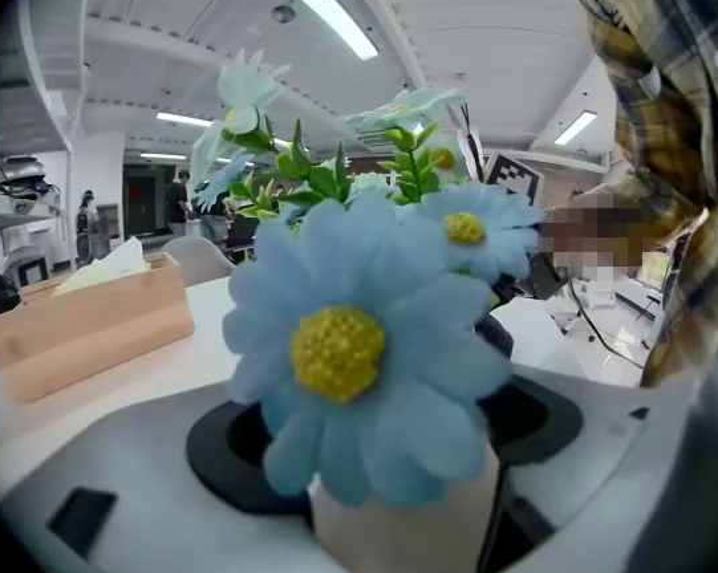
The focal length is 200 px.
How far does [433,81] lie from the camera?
1.83m

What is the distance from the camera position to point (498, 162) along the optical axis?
0.515 ft

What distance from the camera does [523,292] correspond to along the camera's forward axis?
0.585 feet

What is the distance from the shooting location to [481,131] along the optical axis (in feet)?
9.61

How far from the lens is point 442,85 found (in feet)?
6.12

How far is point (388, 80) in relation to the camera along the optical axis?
1.97 m

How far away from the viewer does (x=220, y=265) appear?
89.5 centimetres

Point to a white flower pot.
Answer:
(404,533)

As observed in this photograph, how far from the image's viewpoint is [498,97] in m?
1.75
